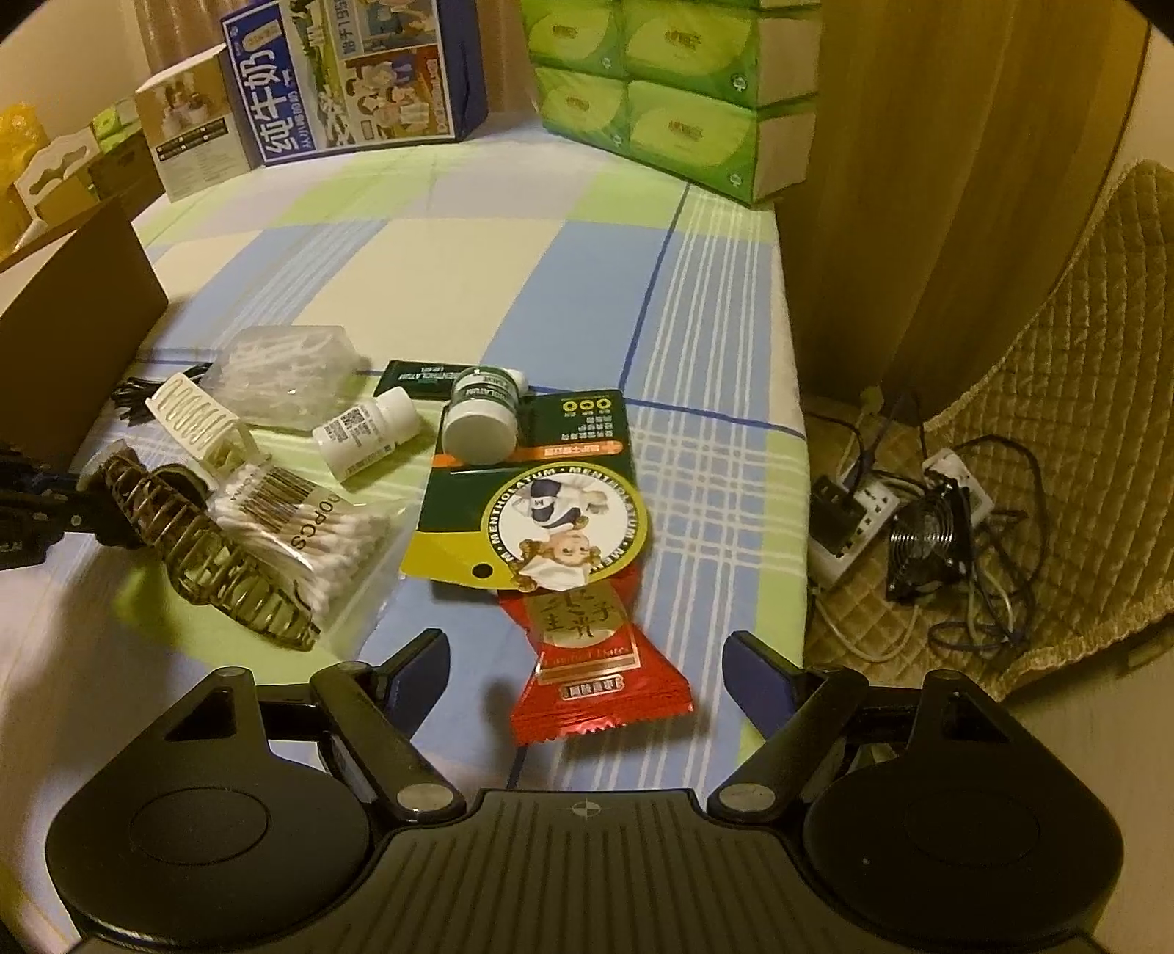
How far back from the lens is the green Mentholatum card? No need to be exact. -> The distance between the lens and the green Mentholatum card is 23 centimetres.
How far back from the lens is the jar? No need to be exact. -> The distance between the lens and the jar is 22 centimetres.
How far back from the lens is the red candy packet? No need to be exact. -> The distance between the lens and the red candy packet is 16 centimetres.
Would the jar make it through a 7 centimetres-wide passage? (yes/no) -> yes
How far are the jar @ (481,418) and the green Mentholatum card @ (543,500) from each other? No need to be exact. -> Measured point to point, the jar and the green Mentholatum card are 4 centimetres apart.
